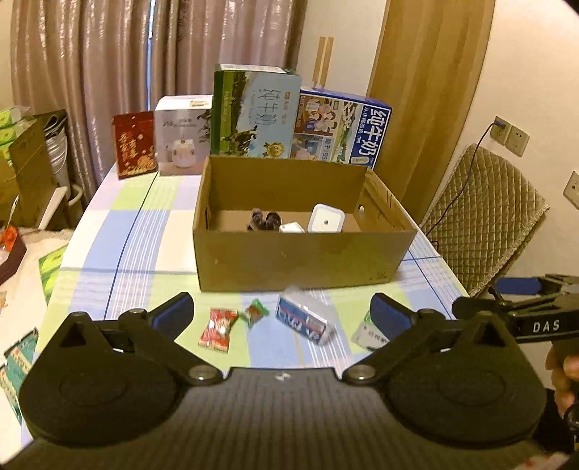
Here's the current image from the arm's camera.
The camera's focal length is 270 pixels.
Query: Tell me by how much the quilted chair @ <481, 224> is farther from the camera than the red box @ <134, 148>. (in inches) Leave out the unit.
Result: 8.4
Query: What's the depth to the open cardboard box @ <297, 257> in inches? Leave out the unit.
Result: 15.0
Query: From pixel <417, 179>, how far is the quilted chair @ <481, 224> in inches? Leave out the unit.
Result: 13.5
Query: Compute the depth of the white square gadget @ <326, 218> in camera coordinates. (in inches) Leave out the unit.
Result: 20.9
Query: what is distance of the white appliance box @ <183, 136> to the camera
(in inches) Leave out the unit.
Result: 23.2
Query: Estimate depth: the red candy wrapper @ <218, 328>. (in inches) Leave out the unit.
Result: 13.9
Query: How far back from the lens is the blue-and-white packet @ <302, 320> in inches? Leave out the unit.
Result: 14.1
Query: When you look at this picture and think about how far things are from the camera, which would you say is nearer, the green flat pack @ <369, 334> or pixel <78, 322>?
Result: pixel <78, 322>
